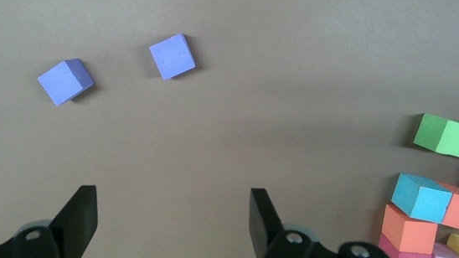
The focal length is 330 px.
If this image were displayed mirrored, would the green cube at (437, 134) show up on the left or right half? Left
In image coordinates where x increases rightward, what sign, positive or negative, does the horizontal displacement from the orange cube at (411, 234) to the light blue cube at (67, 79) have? Negative
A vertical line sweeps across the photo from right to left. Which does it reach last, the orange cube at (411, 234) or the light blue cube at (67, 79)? The light blue cube
